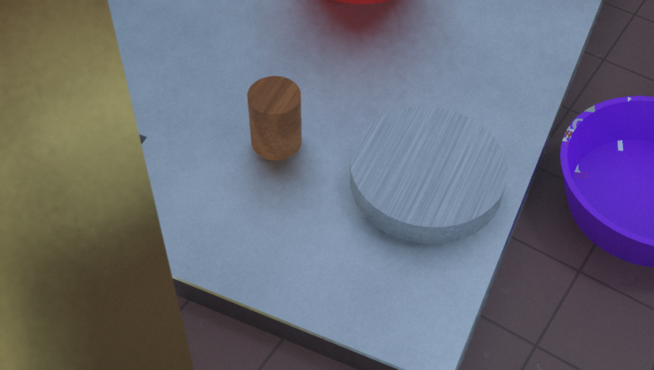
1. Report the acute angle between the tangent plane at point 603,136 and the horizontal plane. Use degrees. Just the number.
71
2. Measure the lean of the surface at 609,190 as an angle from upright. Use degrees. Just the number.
90
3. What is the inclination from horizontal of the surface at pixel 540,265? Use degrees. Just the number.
0
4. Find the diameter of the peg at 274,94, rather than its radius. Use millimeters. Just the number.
16
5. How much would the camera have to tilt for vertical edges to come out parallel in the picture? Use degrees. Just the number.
51
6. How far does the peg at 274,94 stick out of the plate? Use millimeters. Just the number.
21
